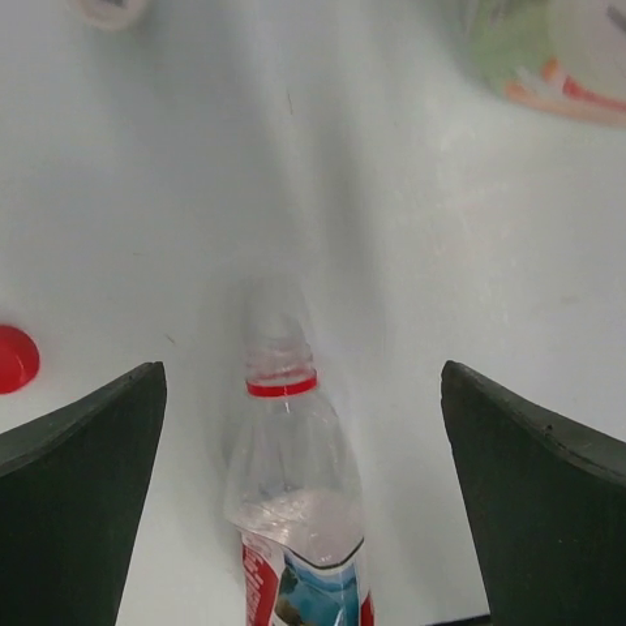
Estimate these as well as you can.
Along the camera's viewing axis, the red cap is 9.3 inches out.
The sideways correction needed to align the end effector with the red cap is 5.5 inches left.
